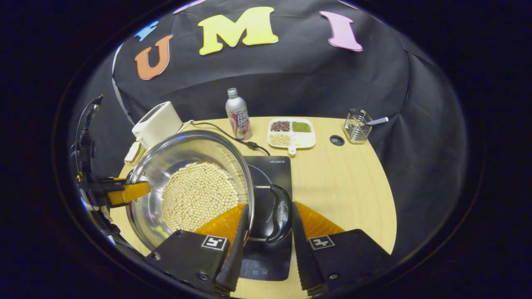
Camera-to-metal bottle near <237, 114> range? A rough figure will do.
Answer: Approx. 15 inches.
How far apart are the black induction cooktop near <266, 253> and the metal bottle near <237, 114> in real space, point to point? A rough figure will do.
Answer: Approx. 16 inches.
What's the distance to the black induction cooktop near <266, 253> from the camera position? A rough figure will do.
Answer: Approx. 7 inches.
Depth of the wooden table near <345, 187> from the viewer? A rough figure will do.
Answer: Approx. 12 inches.
